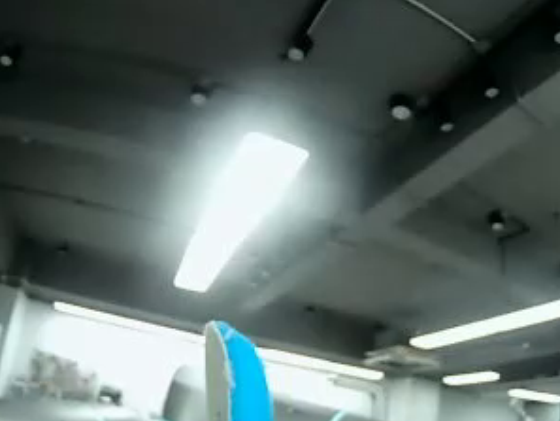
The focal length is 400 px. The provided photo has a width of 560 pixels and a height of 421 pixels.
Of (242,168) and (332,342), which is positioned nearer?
(242,168)

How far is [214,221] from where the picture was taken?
8.192 feet

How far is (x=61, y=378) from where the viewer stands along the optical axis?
414.5 centimetres

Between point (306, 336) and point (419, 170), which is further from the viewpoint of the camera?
point (306, 336)

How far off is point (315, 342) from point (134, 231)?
268.1cm

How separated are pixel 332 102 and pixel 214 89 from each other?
2.251 ft

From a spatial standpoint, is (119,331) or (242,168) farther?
(119,331)

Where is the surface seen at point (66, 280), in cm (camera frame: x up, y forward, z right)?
(-76.8, 443.8, -266.0)

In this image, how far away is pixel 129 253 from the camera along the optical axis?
4206 millimetres

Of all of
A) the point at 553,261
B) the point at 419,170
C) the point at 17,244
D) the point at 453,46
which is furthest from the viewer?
the point at 17,244

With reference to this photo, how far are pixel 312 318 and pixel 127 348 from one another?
2456mm

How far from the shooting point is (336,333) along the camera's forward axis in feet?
16.459

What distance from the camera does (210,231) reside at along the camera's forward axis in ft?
8.541

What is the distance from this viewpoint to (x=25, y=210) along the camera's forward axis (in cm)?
366.0

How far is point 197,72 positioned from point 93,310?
147.85 inches

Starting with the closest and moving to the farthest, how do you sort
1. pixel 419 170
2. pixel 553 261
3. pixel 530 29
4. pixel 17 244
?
pixel 530 29
pixel 419 170
pixel 553 261
pixel 17 244

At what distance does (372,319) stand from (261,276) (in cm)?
163.3

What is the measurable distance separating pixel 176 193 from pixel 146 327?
8.421ft

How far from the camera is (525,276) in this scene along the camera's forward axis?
310.6 centimetres

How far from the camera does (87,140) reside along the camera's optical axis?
2.436m

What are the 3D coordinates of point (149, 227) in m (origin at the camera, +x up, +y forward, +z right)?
(-0.131, 3.628, -1.217)

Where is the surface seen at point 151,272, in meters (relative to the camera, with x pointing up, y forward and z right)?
(-0.707, 4.529, -1.519)

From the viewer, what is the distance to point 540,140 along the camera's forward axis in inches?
80.05
